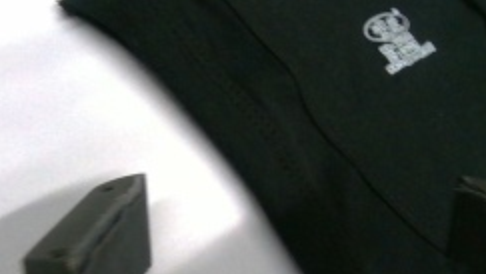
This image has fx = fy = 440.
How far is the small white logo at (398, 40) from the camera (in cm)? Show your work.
Physical size: about 2.3 cm
Endpoints: (381, 13), (413, 63)
Size in the image = sqrt((413 - 381)^2 + (63 - 13)^2) = 59 px
Distance = focal length * physical size / size in the image = 440 * 2.3 / 59 = 17.2 cm
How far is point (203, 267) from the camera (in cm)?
11.2
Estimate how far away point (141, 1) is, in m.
0.128
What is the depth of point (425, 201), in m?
0.144
